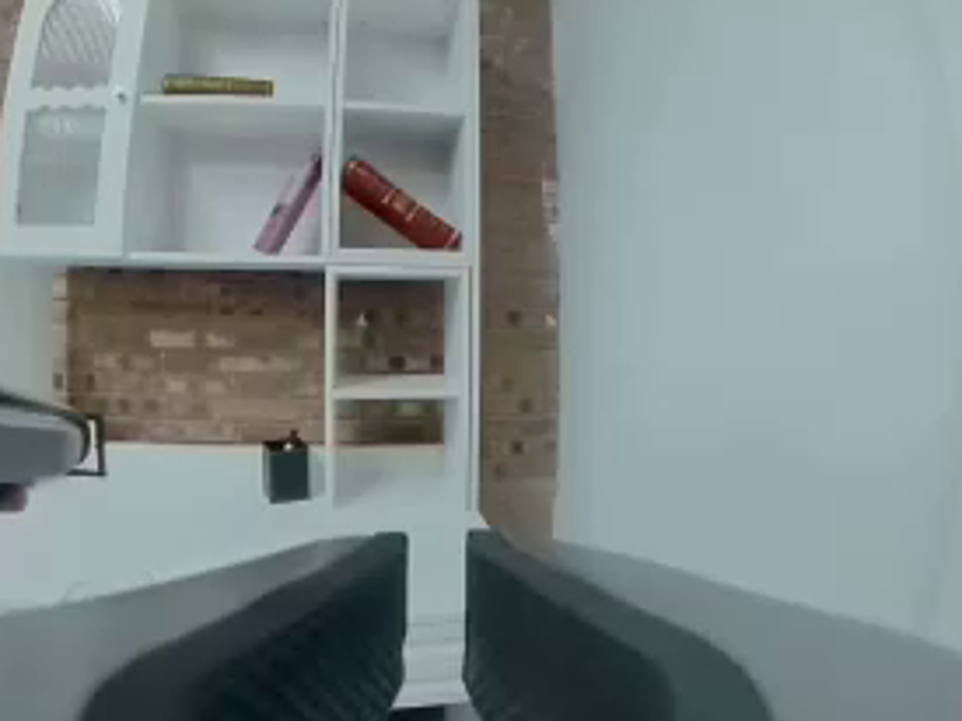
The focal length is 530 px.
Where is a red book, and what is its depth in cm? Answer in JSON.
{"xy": [362, 180], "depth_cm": 104.8}
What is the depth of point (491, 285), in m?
1.389
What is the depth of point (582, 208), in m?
1.276
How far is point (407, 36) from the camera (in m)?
1.289
